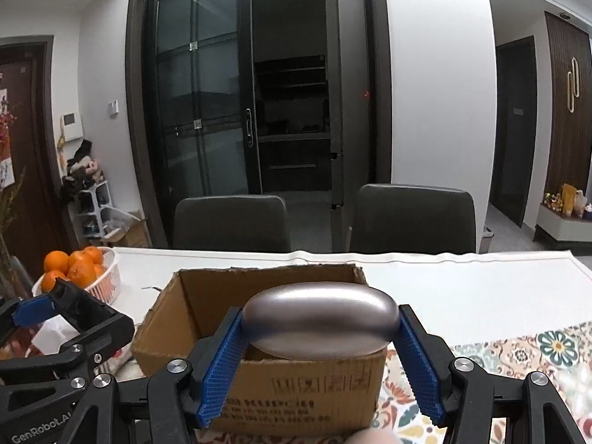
> width check, the metallic oval case at (x=303, y=319) vs 6.6 cm: is it wider
Reply YES or NO.
NO
> What's the distance to the metallic oval case at (x=303, y=319) from the camera position? Use a full sentence.
From where the picture was taken, the metallic oval case at (x=303, y=319) is about 9.1 cm away.
> From end to end, how long is the metallic oval case at (x=303, y=319)? Use a full sentence.
The actual length of the metallic oval case at (x=303, y=319) is close to 5.8 cm.
